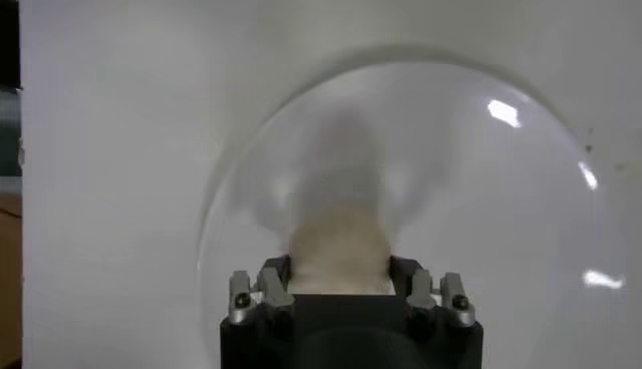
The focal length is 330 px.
How far is point <307, 196> from where the picture was taken? Measure in m. Roughly is fine. Digits only.
=> 0.25
What depth does the camera see point <217, 155> at? Measure in m. Roughly is fine. Digits only.
=> 0.25
i need the depth for point <566, 147>
Measure in m. Roughly is fine. Digits only.
=> 0.26
So how far is point <43, 213> from point <615, 259>? Measure in m. Roughly is fine. Digits only.
=> 0.45
Give me the depth of point <564, 338>. Measure in m. Roughly is fine. Digits only.
=> 0.26
So how far is point <30, 105> from point <566, 147>? Measure in m. Roughly is fine. Digits only.
=> 0.41
